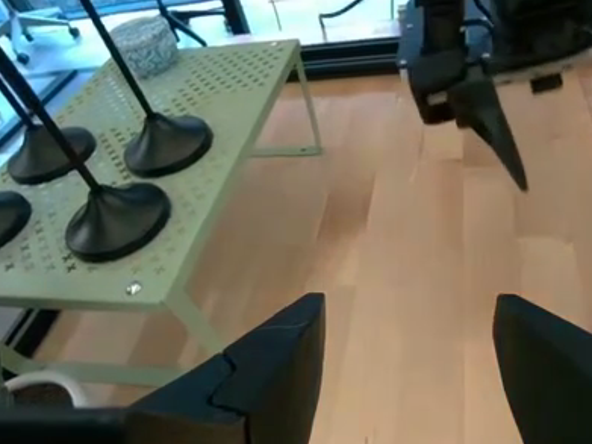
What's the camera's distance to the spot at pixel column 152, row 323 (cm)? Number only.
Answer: 46
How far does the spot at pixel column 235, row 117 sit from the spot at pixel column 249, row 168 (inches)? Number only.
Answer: 7
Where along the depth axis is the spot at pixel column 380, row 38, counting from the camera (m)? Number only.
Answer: 0.72
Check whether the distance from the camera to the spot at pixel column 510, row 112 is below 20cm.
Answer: No
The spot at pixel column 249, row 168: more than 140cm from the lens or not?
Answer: No
